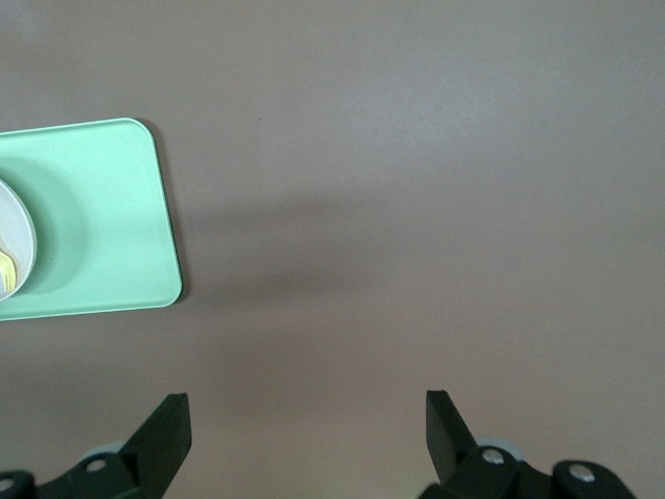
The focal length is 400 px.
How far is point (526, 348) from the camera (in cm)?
58.0
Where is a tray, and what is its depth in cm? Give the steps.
Location: (86, 179)
Opposite edges: (76, 125), (91, 312)
Apparent size = sqrt((91 - 76)^2 + (312 - 125)^2) = 188 px
True size ≈ 27.0 cm
Depth = focal length * true size / apparent size = 400 * 27.0 / 188 = 57.4 cm
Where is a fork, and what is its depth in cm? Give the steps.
Location: (7, 269)
Opposite edges: (8, 256), (8, 292)
Apparent size = 292 - 256 = 36 px
True size ≈ 5.5 cm
Depth = focal length * true size / apparent size = 400 * 5.5 / 36 = 61.1 cm
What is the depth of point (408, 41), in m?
0.49
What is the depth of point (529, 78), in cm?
49.6
